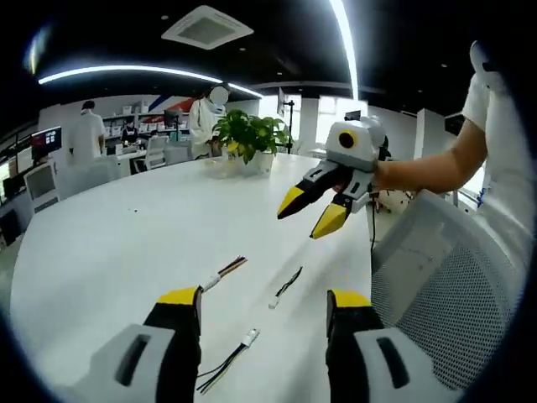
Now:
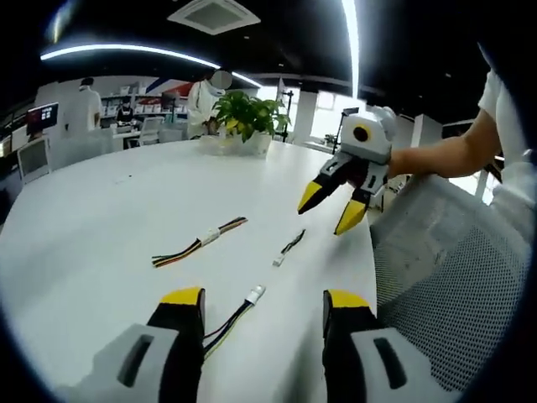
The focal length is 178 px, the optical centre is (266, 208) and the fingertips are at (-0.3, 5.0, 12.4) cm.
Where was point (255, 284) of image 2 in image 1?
[250, 329]
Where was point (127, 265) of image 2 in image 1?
[137, 308]
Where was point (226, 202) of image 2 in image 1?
[231, 230]
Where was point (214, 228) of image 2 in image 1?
[215, 274]
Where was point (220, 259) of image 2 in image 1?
[219, 305]
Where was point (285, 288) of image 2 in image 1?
[278, 331]
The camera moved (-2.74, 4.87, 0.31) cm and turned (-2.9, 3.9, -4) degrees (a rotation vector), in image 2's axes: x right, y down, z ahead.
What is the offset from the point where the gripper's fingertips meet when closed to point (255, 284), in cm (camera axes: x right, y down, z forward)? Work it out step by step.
Match in image 1: (250, 329)
Lens distortion: too large to triangulate
Depth ~ 17.0 cm
Right of the camera ~ -1.1 cm
Down from the camera ~ 7.9 cm
From the fingertips = (right, down, depth) - fingertips = (-1.1, 7.9, 17.0) - (-0.3, 5.0, 12.4) = (-0.8, 2.9, 4.6) cm
Between the fingers? no
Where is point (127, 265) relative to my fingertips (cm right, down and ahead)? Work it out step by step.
Match in image 1: (137, 308)
Lens distortion: too large to triangulate
Depth ~ 14.7 cm
Right of the camera ~ -15.9 cm
Down from the camera ~ 6.5 cm
From the fingertips = (right, down, depth) - fingertips = (-15.9, 6.5, 14.7) - (-0.3, 5.0, 12.4) = (-15.6, 1.5, 2.3) cm
Between the fingers? no
